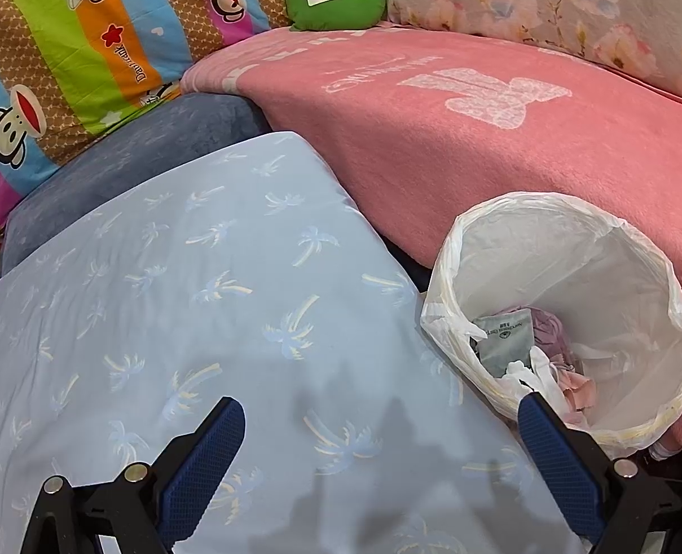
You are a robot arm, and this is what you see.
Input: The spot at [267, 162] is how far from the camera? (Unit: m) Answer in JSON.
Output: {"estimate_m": 0.440}
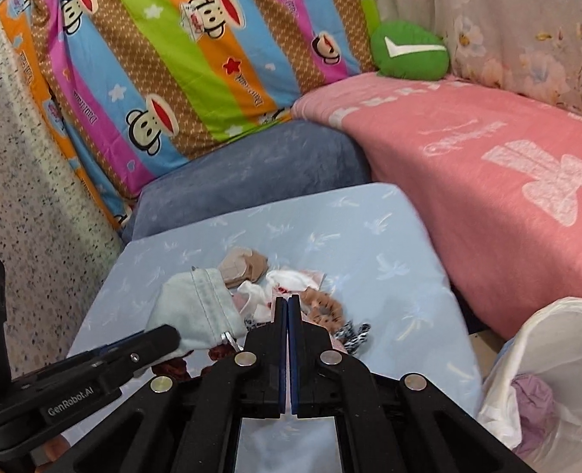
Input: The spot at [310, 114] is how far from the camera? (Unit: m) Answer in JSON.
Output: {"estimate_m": 0.890}
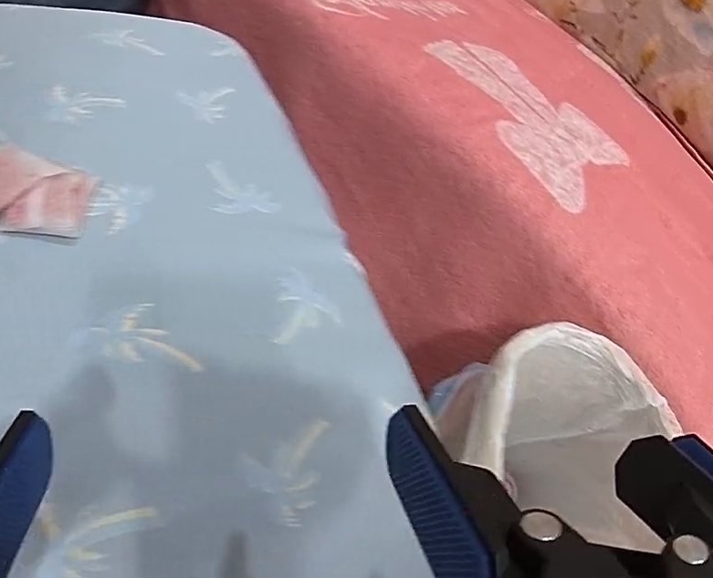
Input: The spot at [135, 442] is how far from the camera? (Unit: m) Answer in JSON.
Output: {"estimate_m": 0.211}
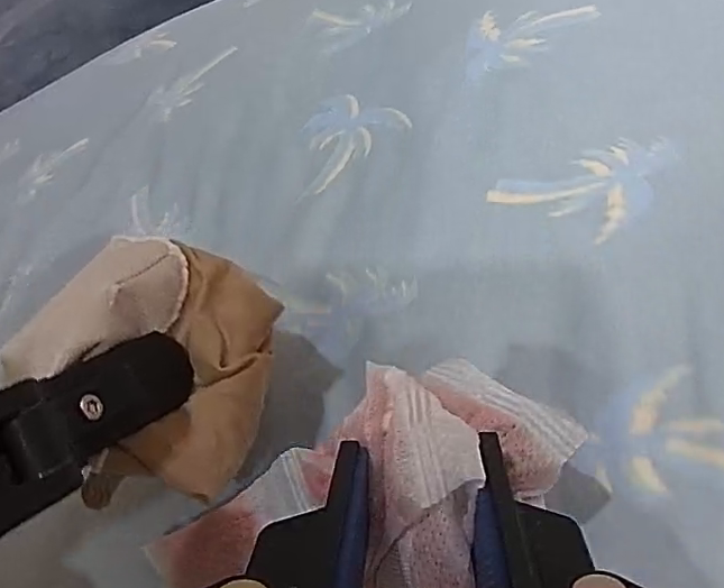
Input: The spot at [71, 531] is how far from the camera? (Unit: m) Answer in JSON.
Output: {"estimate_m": 0.199}
